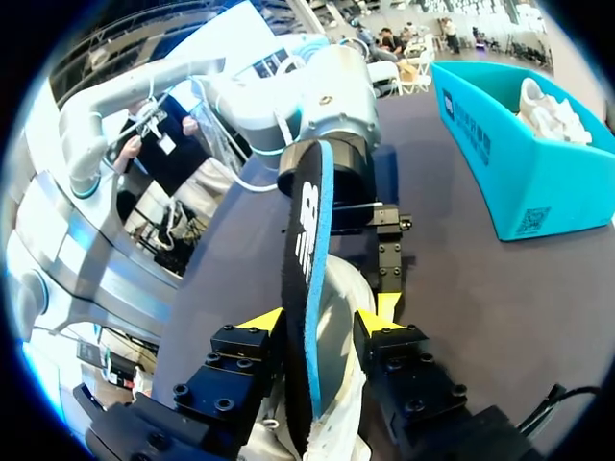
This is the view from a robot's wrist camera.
Tell me the distance from the viewpoint to pixel [374, 262]. Use centimeters. Number only. 24.4
Out of pixel [479, 254] and pixel [468, 215], which one is the farther away? pixel [468, 215]
Which has the larger depth value, pixel [262, 282] or pixel [184, 131]? pixel [184, 131]
Estimate the camera's range to pixel [452, 303]. Use centimeters. Number only. 17.2
